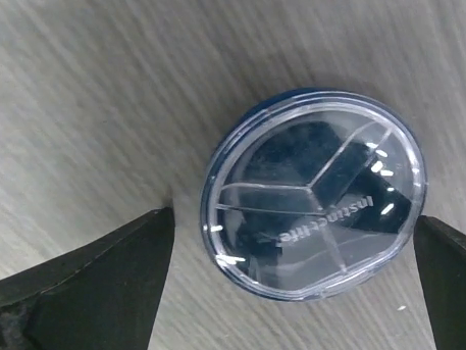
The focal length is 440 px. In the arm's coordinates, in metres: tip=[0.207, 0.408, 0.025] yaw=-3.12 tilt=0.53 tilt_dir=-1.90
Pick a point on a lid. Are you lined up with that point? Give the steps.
Lid: at (315, 189)
Spot straight below the gripper: (289, 222)
Error right in the picture ≈ 0.008 m
Error up in the picture ≈ 0.013 m
Picture right, in the arm's axes = (cos(yaw), sin(yaw)) = (cos(-3.12), sin(-3.12)) = (-1.000, -0.022)
Picture up, in the arm's axes = (-sin(yaw), cos(yaw)) = (0.022, -1.000)
Move = error right * picture right + error up * picture up = 0.008 * (-1.000, -0.022) + 0.013 * (0.022, -1.000) = (-0.008, -0.013) m
Target = tip + move = (0.207, 0.408) + (-0.008, -0.013) = (0.199, 0.395) m
Distance to move = sqrt((-0.008)^2 + (-0.013)^2) = 0.015 m
Lined up (within 0.02 m)? 0.015 < 0.02, so yes
